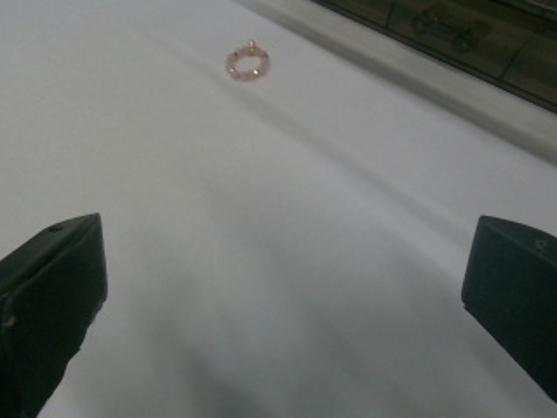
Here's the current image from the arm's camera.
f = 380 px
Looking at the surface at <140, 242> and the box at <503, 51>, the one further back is the box at <503, 51>.
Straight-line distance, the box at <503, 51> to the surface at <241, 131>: 13.9 cm.
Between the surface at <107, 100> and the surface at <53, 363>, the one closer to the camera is the surface at <53, 363>.
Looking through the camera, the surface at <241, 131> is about 18.7 cm away.
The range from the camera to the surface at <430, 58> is 22.6 cm.
